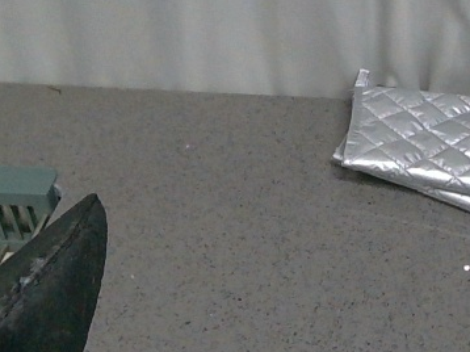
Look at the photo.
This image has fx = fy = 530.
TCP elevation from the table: 272 mm
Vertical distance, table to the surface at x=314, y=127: 0 mm
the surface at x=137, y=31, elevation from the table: 77 mm
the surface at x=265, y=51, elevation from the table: 61 mm
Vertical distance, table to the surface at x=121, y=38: 67 mm
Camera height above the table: 343 mm
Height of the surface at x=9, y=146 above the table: 0 mm
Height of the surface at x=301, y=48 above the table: 68 mm
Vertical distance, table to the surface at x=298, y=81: 24 mm
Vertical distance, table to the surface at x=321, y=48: 69 mm
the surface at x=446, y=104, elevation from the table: 39 mm
